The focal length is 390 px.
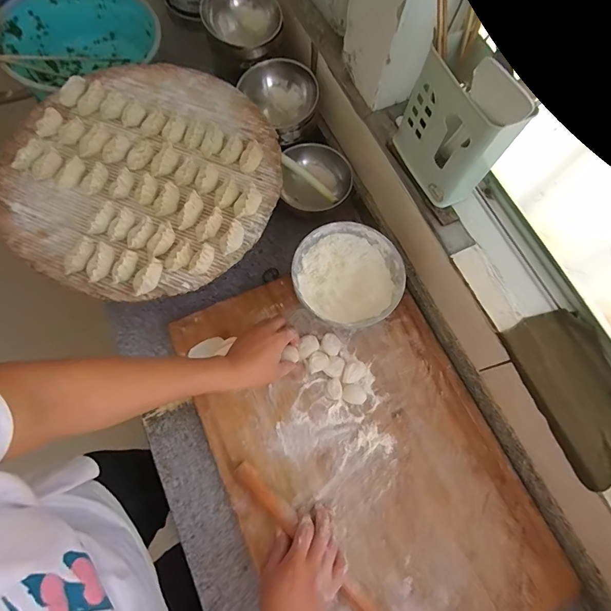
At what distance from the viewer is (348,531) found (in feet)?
1.76

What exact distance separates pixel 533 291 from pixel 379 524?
39.1 cm

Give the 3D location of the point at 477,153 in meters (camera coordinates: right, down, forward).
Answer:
(0.207, -0.183, 0.467)

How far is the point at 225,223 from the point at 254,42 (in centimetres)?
37.7

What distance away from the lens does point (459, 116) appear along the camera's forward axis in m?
0.46

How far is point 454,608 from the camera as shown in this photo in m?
0.51

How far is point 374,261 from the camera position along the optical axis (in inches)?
24.63

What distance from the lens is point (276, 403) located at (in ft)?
1.93

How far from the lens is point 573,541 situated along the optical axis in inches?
21.12

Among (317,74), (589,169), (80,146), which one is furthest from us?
(317,74)

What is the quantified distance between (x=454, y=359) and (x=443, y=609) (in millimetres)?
339

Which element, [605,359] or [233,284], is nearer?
[605,359]

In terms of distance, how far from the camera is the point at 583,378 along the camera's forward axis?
1.653ft

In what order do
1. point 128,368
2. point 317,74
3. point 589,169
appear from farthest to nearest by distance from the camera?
1. point 317,74
2. point 589,169
3. point 128,368

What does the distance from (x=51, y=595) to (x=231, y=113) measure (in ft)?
2.10

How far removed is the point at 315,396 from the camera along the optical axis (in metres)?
0.59

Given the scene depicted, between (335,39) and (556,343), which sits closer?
(556,343)

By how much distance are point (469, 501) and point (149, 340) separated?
54.7cm

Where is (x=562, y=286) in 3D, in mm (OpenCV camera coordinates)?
(359, -26, 540)

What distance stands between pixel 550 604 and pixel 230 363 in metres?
0.54

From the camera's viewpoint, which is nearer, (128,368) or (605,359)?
(128,368)

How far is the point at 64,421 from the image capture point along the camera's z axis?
14.78 inches

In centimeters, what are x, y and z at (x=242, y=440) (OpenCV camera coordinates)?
(-9.3, 19.8, 56.6)
